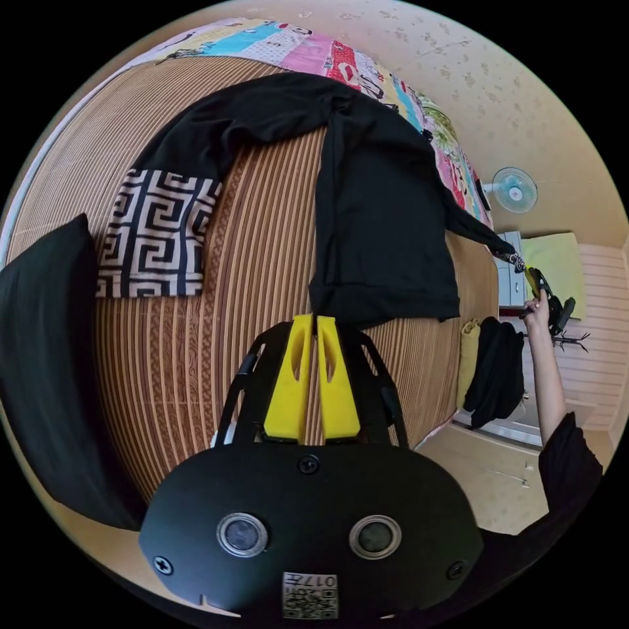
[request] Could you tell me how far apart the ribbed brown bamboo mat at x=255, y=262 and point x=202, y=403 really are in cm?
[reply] 17.0 centimetres.
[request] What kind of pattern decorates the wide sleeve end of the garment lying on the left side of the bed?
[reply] Pale Greek-key pattern on black
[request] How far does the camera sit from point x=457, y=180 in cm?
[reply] 60.7 centimetres.
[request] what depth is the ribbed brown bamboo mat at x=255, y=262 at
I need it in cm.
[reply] 19.5 centimetres.
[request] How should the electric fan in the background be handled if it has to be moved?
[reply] Switch it off, lift by the base
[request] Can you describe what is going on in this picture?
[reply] A black top is spread out on a bed with a ribbed brown mat, with a yellow-tipped gripper in front of it and a person's arm reaching in from the right holding another gripper near the far sleeve.
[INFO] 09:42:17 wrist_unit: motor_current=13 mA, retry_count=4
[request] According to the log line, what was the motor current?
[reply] The motor current was 13 mA.
